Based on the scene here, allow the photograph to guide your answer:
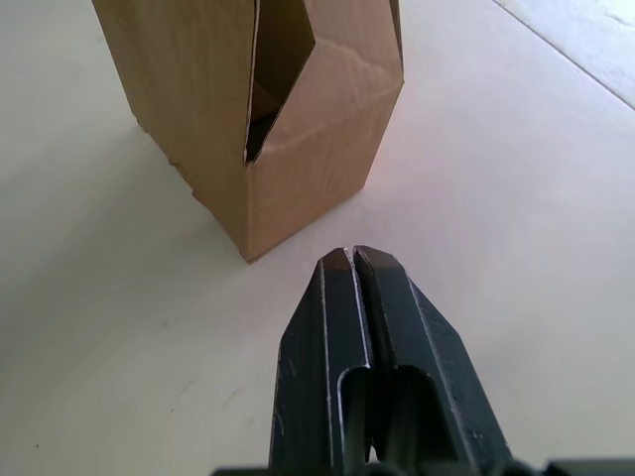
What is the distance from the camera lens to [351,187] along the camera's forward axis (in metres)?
0.167

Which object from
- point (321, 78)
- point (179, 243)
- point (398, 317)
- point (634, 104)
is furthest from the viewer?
point (634, 104)

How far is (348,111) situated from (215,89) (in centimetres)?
4.3

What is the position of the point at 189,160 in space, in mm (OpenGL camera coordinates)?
(-51, 31, -151)

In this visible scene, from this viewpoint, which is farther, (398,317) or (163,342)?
(163,342)

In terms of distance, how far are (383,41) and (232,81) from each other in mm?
54

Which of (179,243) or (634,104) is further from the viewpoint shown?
(634,104)

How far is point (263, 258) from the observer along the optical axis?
6.10 inches

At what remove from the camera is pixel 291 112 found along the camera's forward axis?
4.36 inches

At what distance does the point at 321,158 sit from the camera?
0.135 metres

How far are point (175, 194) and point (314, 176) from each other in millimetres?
64

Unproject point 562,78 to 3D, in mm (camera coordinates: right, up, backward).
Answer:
(136, 90, -213)

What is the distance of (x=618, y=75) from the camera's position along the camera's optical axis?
224 millimetres

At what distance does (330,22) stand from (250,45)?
0.031 meters

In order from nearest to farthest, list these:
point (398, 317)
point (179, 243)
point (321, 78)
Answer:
point (398, 317) → point (321, 78) → point (179, 243)

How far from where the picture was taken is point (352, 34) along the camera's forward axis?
11.2cm

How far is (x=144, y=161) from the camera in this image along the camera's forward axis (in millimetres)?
171

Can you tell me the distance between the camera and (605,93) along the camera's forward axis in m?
0.208

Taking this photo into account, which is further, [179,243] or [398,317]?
[179,243]

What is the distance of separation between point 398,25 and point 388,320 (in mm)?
103

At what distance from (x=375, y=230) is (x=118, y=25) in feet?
0.409

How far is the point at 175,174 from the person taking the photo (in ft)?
0.556

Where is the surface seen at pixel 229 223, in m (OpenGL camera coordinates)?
(-0.035, 0.006, -0.152)
